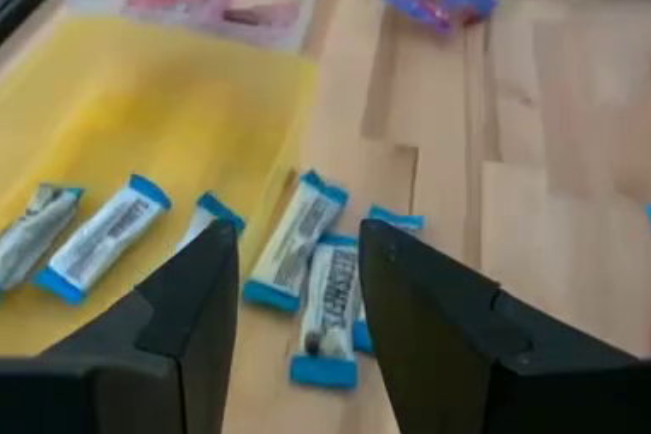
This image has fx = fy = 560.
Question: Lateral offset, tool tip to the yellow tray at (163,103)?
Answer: 3.0 inches left

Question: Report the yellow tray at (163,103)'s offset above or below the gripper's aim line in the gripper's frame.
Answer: 2.3 inches down

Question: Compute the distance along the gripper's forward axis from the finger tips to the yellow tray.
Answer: 12.3 inches

